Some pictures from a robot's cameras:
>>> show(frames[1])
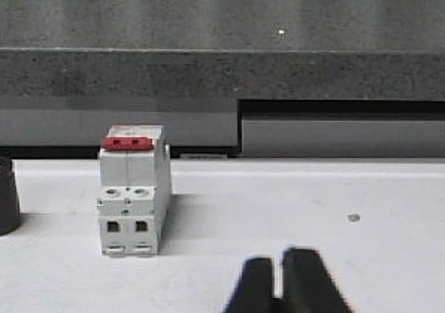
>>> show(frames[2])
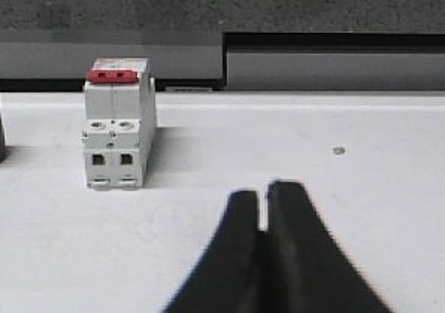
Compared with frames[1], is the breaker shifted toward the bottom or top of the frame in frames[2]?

top

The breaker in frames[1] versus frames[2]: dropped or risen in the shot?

dropped

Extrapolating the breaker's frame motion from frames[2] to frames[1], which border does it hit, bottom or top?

bottom

